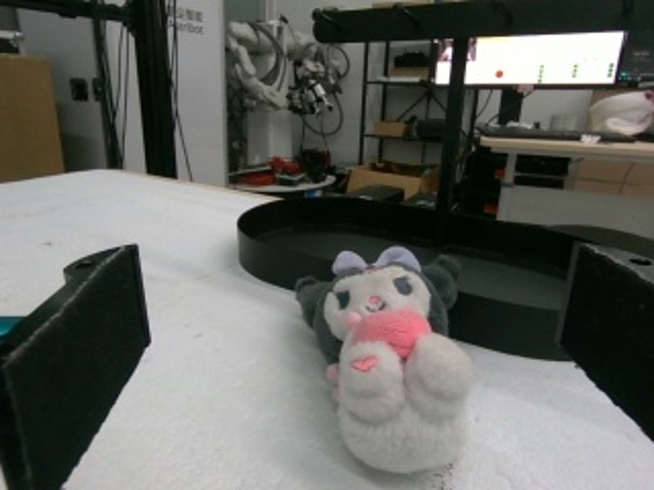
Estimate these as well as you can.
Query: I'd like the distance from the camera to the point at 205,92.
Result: 224.2 cm
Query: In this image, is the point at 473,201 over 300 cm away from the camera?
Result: no
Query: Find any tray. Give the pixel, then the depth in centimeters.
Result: 485,268, 36.3 cm
